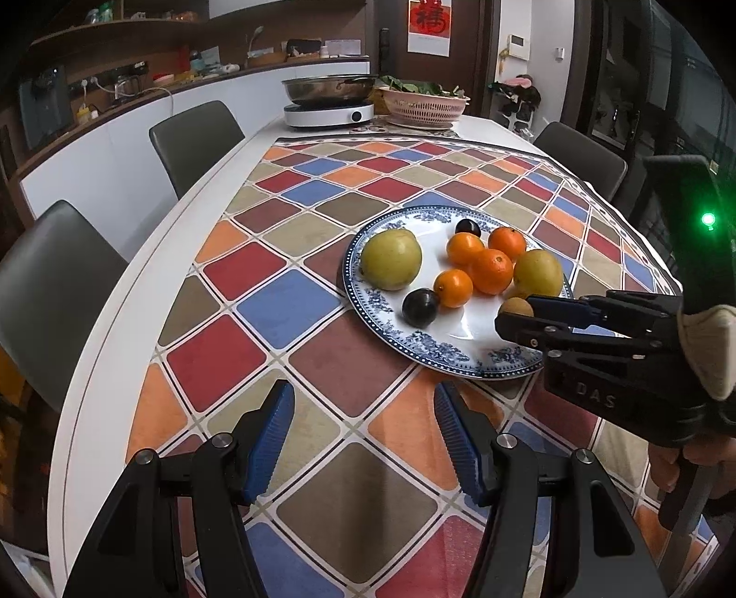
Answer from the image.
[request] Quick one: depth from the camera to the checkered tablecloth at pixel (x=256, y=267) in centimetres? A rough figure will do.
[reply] 26
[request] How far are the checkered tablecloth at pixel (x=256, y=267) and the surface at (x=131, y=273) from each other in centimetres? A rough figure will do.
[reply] 18
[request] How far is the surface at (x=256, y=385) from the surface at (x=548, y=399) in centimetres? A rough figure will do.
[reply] 21
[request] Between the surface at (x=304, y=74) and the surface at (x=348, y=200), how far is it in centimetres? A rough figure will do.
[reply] 168
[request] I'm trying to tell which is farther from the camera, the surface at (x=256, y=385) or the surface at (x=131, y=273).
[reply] surface at (x=131, y=273)
